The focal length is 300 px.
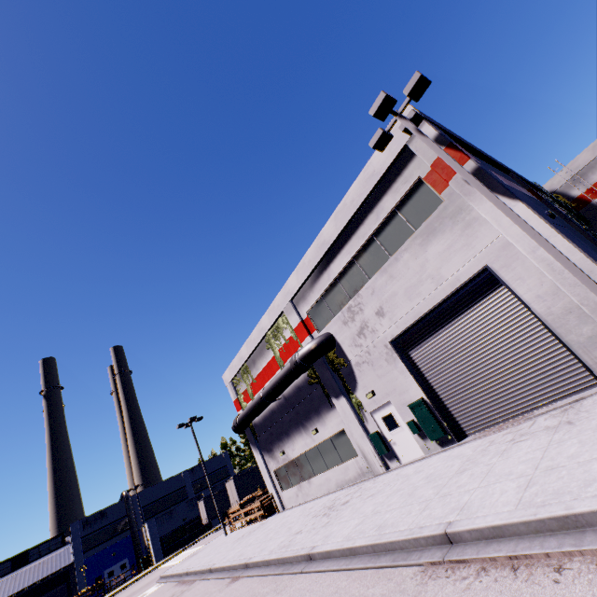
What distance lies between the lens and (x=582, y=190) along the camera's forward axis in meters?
23.9

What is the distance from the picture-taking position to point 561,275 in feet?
28.0

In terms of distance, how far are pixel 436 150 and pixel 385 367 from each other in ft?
28.9

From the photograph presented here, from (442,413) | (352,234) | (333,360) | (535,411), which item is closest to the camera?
(535,411)

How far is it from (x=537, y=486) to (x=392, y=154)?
37.4 feet

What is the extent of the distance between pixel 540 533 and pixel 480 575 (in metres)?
1.05

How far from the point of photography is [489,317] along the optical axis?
10.5 m

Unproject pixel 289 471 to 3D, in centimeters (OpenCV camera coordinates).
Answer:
(-60, 1177, 2030)

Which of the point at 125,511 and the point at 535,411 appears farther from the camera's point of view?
the point at 125,511

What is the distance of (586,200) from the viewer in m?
23.8

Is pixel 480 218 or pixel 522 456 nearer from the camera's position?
pixel 522 456

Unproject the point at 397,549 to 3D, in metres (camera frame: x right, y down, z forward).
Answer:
(2.06, 5.21, 6.18)

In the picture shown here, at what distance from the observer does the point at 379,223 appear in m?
13.1

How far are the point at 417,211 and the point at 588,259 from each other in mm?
5473

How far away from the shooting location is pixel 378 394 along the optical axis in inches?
551

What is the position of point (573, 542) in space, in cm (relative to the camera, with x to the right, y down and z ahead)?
(350, 311, 380)

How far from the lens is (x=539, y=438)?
7039 mm

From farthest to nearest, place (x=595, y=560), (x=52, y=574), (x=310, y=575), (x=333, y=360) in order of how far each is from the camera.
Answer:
1. (x=52, y=574)
2. (x=333, y=360)
3. (x=310, y=575)
4. (x=595, y=560)

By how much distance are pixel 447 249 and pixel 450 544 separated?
8.88 meters

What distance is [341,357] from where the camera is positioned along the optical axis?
1552cm

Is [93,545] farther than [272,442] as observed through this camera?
Yes

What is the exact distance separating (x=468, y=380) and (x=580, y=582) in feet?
28.0

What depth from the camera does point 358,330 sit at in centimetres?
1452
